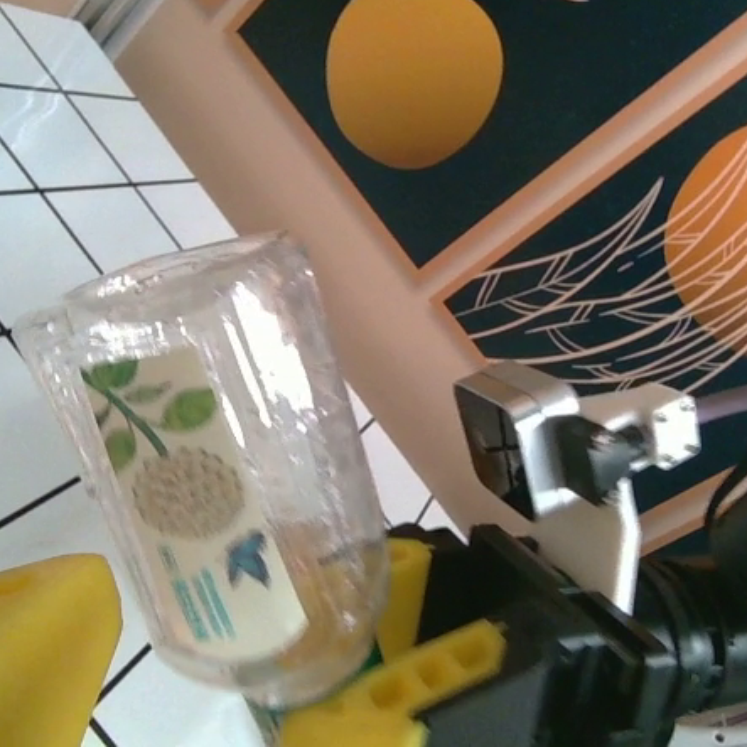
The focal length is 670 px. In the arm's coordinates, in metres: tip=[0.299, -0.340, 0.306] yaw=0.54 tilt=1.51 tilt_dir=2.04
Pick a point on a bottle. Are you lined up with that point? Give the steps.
Bottle: pixel (186, 368)
Going straight down, the gripper lands: left of the picture
Offset right in the picture ≈ -0.038 m, after correcting for the viewing angle (in raw pixels, the point is right of the landing spot)
Offset up in the picture ≈ 0.048 m
Picture right, in the arm's axes = (cos(yaw), sin(yaw)) = (cos(0.54), sin(0.54)) = (0.858, 0.514)
Picture up, in the arm's axes = (-sin(yaw), cos(yaw)) = (-0.514, 0.858)
Move = offset right × picture right + offset up × picture up = -0.038 × (0.858, 0.514) + 0.048 × (-0.514, 0.858) = (-0.057, 0.022) m
Goal = tip + move = (0.299, -0.340) + (-0.057, 0.022) = (0.242, -0.318) m
Length of the move = √((-0.057)² + 0.022²) = 0.061 m
Lined up (within 0.02 m)? 0.061 ≥ 0.02, so no
